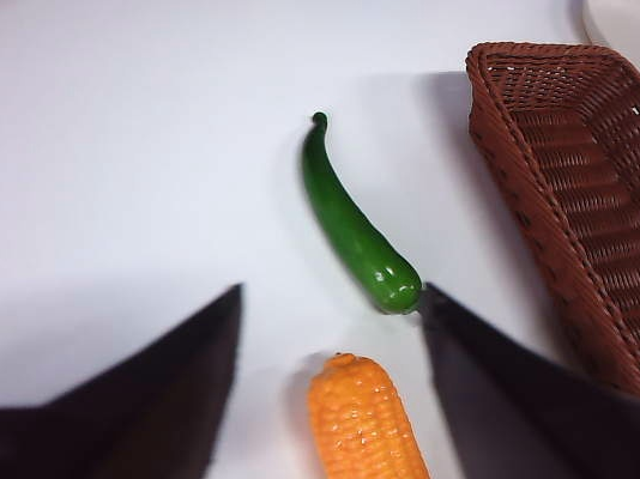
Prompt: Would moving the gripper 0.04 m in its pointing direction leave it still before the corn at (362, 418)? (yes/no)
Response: Yes.

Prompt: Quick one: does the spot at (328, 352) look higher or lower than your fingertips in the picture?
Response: Lower.

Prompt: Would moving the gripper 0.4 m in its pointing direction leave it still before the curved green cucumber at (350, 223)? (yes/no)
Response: No.

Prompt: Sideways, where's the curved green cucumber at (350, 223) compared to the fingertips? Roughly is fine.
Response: Right: 1 cm.

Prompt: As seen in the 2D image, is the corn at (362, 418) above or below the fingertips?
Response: Below.

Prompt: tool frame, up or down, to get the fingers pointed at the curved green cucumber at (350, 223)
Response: Down.

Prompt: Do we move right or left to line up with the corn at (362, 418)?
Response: Right.

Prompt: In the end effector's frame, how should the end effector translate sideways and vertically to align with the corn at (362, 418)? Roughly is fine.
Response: Right: 1 cm, then down: 12 cm.

